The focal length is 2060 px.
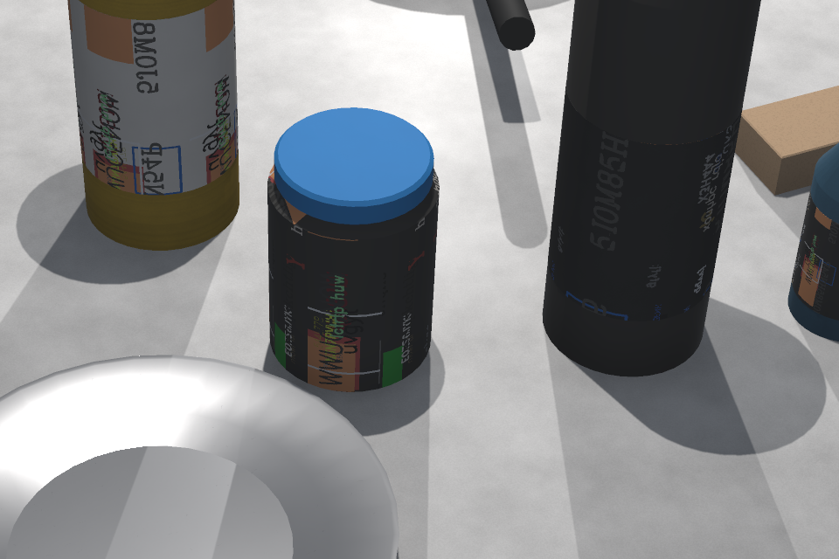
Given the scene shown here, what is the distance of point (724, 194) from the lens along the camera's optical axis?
3.409 ft

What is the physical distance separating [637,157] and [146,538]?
0.299 metres

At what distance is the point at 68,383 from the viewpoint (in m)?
1.046

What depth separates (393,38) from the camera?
1317mm

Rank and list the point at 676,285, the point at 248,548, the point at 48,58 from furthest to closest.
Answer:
the point at 48,58 > the point at 676,285 > the point at 248,548

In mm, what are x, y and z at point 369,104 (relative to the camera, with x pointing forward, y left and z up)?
(1263, 31, 108)

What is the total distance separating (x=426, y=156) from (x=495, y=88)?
0.275 m

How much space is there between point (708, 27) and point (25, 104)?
18.95 inches

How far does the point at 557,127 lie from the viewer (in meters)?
1.253

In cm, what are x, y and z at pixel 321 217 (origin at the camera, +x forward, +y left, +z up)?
(99.6, 4.8, 3.0)

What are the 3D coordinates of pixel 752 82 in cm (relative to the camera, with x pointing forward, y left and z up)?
(129.6, -21.0, 12.4)

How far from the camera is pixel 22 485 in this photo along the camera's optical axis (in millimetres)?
1007

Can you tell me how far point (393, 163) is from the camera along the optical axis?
3.316ft

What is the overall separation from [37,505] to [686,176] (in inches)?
13.96

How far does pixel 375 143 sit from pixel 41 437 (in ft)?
0.727

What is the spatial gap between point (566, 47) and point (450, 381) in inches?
12.59

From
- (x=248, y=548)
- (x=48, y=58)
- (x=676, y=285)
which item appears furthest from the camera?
(x=48, y=58)

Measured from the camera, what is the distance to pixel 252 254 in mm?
1153

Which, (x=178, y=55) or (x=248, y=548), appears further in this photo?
(x=178, y=55)

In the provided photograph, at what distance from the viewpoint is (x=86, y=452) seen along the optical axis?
1.027 meters

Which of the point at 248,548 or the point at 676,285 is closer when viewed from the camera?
the point at 248,548

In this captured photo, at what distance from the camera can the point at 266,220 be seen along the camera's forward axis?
1176 millimetres

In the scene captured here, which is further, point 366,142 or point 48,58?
point 48,58
